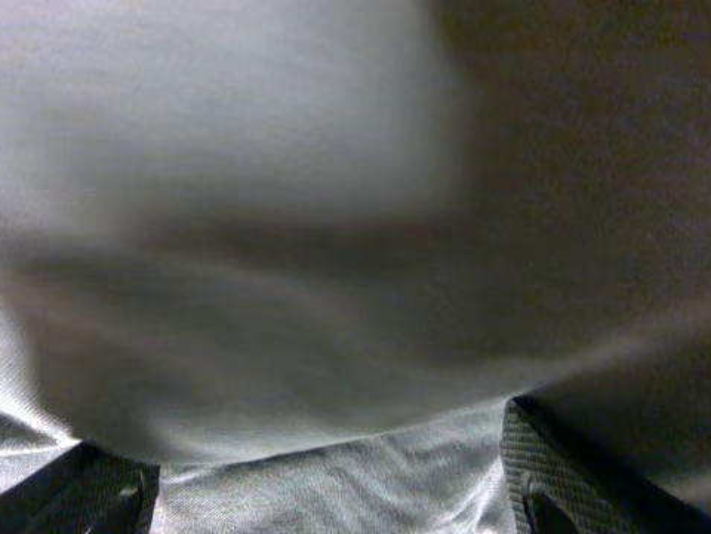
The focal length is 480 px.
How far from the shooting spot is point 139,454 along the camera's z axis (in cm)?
8.5

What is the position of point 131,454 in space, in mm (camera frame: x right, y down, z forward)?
(-40, 33, 82)

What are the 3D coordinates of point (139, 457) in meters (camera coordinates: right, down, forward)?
(-0.039, 0.035, 0.085)

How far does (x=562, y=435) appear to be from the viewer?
0.082 metres

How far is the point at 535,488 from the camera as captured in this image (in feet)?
0.262

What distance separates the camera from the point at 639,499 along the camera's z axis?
64mm

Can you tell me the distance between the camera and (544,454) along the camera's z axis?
0.257 feet

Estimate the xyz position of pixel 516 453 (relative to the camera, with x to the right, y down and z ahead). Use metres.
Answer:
(0.029, 0.034, 0.089)

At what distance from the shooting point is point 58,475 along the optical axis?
0.211 feet

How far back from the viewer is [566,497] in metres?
0.070

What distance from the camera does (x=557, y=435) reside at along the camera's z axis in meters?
0.082

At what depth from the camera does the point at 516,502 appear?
89mm
